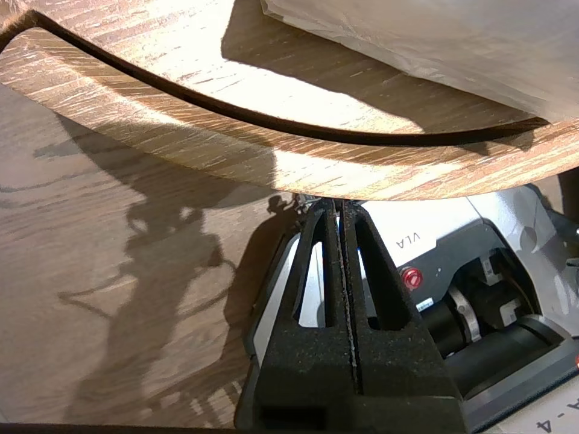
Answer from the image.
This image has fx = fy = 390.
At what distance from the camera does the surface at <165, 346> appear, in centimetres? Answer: about 73.8 cm
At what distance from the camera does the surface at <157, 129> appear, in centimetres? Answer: about 11.3 cm
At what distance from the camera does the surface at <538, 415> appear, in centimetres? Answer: about 28.5 cm
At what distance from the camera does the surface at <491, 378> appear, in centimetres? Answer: about 36.8 cm
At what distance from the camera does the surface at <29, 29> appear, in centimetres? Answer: about 10.6 cm
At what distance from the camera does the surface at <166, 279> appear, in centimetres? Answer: about 71.1 cm
